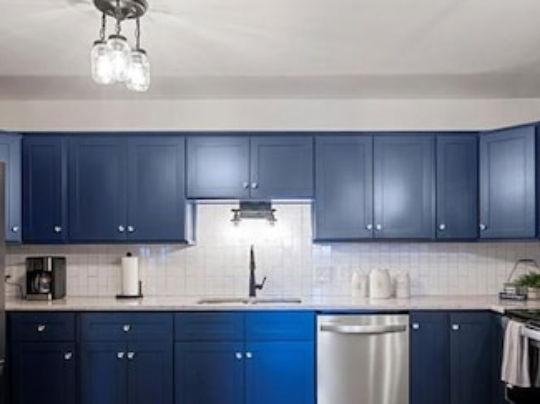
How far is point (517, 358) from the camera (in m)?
3.025
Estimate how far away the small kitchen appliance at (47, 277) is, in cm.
405.1
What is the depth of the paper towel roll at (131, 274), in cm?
414.8
